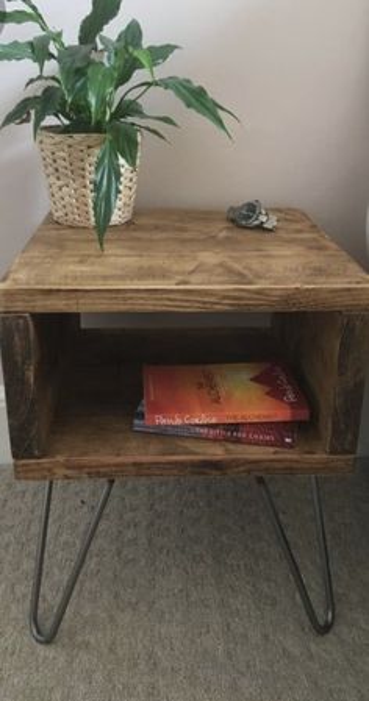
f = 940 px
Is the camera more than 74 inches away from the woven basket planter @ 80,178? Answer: No
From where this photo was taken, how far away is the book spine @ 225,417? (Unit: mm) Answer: Maybe 1127 millimetres.
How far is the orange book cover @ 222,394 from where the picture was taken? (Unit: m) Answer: Looks like 1.171 metres.
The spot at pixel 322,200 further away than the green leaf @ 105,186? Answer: Yes
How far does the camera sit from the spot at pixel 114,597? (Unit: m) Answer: Maybe 1.279 metres.
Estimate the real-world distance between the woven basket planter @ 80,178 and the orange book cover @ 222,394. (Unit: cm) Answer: ~33.1 centimetres
